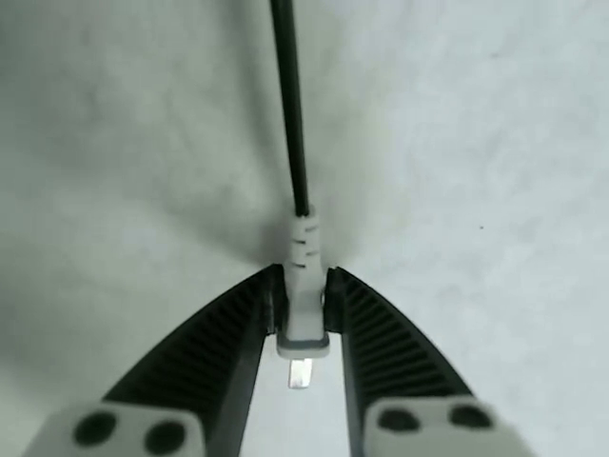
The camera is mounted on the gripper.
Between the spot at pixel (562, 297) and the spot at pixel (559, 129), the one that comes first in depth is the spot at pixel (559, 129).
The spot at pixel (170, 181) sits 4.4 inches from the camera.
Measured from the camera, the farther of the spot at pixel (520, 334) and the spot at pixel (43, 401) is the spot at pixel (43, 401).
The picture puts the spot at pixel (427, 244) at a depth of 4.7 inches.
